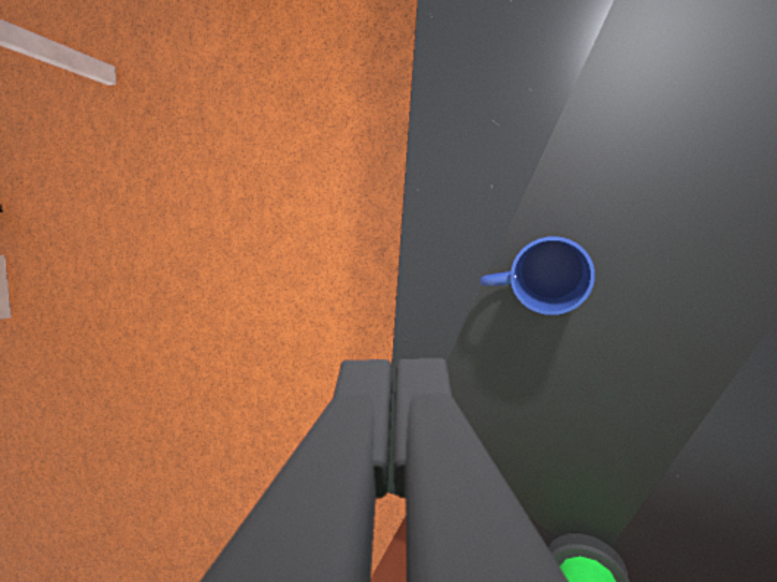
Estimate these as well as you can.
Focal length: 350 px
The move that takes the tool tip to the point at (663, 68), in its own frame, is 258 mm to the right, 86 mm up and 345 mm forward.
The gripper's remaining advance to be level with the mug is 303 mm.
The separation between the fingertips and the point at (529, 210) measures 376 mm.
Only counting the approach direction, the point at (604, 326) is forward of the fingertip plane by 265 mm.
